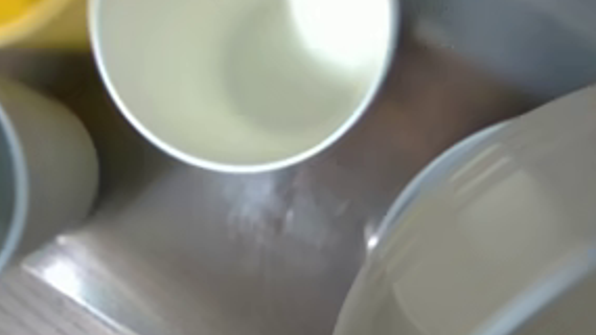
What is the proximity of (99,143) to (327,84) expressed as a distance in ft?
0.294

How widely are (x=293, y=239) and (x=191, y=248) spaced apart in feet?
0.130

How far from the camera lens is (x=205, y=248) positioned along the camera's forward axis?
0.260 metres

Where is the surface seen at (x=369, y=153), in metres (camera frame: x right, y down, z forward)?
(0.026, -0.005, 0.252)

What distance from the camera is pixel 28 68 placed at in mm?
263

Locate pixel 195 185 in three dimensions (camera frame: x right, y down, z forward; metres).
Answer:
(-0.039, 0.007, 0.259)

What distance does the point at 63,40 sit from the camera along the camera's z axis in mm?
216

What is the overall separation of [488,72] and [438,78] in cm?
1.8

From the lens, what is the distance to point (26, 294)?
26.8cm

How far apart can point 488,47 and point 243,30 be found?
0.089 metres

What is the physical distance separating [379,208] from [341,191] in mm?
15

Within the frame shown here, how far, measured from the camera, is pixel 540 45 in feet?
0.802

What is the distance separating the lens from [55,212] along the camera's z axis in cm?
21.0

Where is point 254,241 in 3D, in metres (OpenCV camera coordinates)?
(-0.017, 0.029, 0.258)

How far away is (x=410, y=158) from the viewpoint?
0.823ft

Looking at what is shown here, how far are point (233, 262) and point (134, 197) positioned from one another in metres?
0.045

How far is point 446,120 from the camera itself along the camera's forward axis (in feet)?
0.817

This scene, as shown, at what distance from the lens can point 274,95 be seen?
0.831 ft
